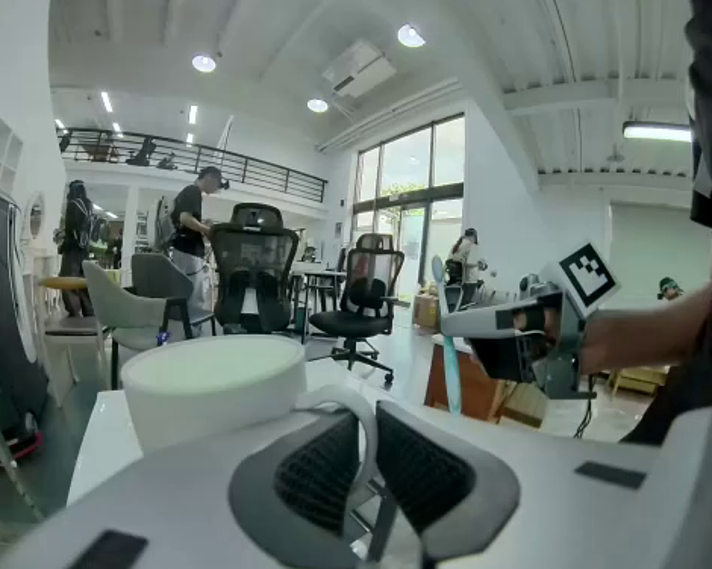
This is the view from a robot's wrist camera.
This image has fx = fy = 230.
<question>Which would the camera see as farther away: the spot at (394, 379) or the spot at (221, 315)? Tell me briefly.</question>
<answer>The spot at (394, 379) sits farther back.</answer>
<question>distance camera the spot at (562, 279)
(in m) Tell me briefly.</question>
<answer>0.17 metres or so.</answer>
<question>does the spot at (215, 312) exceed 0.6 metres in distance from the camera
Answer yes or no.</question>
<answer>Yes</answer>
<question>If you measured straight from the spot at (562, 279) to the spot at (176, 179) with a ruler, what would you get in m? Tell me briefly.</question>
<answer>They're about 6.62 metres apart.</answer>
